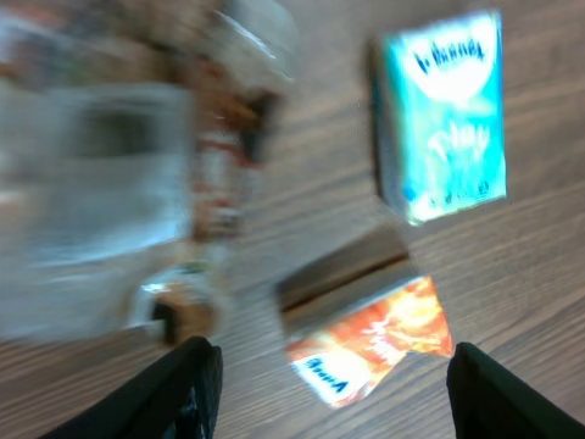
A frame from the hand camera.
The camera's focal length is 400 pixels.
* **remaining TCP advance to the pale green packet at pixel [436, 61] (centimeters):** 7.9
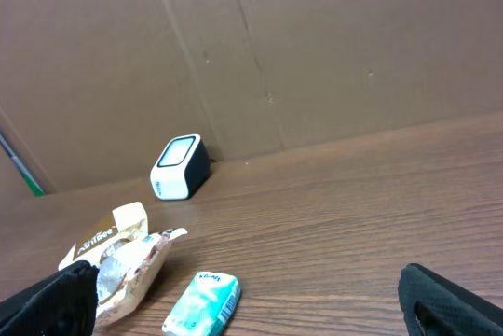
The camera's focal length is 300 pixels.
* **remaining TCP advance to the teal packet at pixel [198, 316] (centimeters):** 13.2
